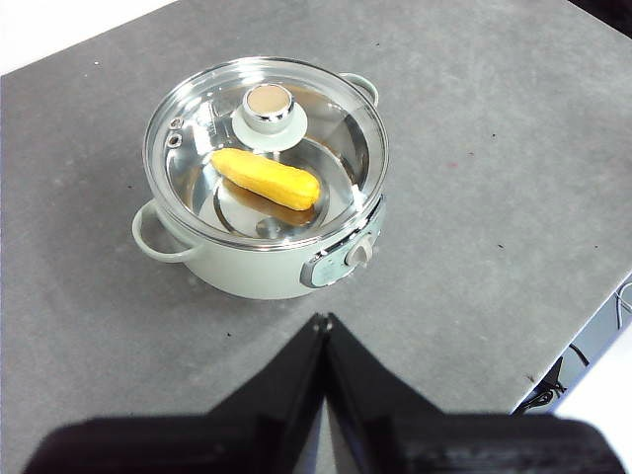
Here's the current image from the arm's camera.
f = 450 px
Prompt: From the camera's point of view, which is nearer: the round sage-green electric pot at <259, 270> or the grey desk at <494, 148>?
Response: The round sage-green electric pot

